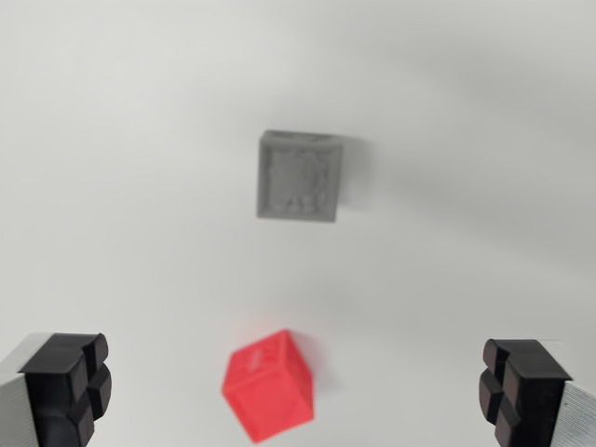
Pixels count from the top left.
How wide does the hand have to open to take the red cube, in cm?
Probably around 7 centimeters.

